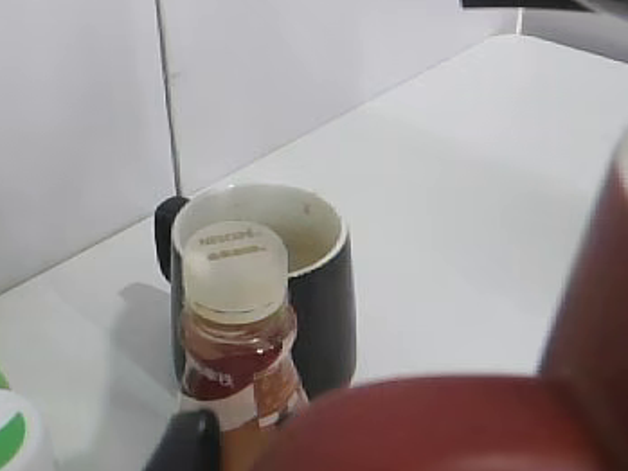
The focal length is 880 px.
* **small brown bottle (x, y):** (234, 337)
